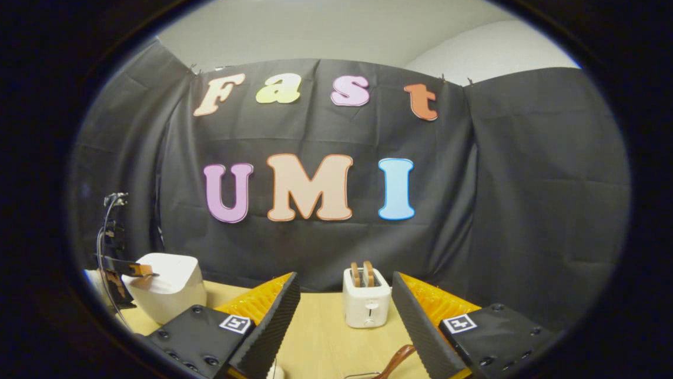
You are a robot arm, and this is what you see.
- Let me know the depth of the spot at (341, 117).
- It's about 82.8 centimetres away.
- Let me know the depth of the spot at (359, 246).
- It's about 79.0 centimetres away.
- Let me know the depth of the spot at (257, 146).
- It's about 79.0 centimetres away.
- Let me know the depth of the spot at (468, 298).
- It's about 65.1 centimetres away.
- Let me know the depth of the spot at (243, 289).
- It's about 61.1 centimetres away.
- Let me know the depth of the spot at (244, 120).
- It's about 79.9 centimetres away.
